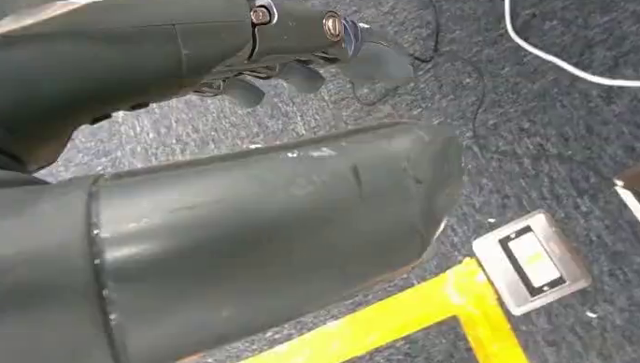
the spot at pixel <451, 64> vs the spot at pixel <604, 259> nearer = The spot at pixel <604, 259>.
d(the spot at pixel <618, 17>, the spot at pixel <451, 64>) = 25.7 cm.
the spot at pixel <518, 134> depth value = 62.7 cm.
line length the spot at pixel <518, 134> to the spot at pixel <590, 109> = 10.8 cm.
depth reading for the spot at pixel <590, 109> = 60.5 cm.
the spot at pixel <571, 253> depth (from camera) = 57.2 cm.
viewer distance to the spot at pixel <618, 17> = 62.4 cm.
